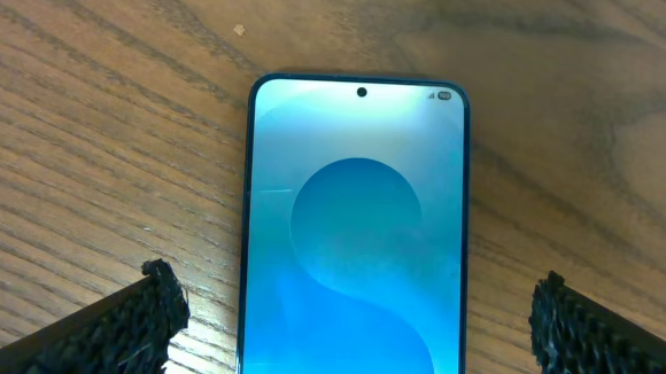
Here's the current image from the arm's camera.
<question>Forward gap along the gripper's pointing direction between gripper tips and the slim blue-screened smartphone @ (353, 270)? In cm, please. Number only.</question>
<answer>2.7</answer>
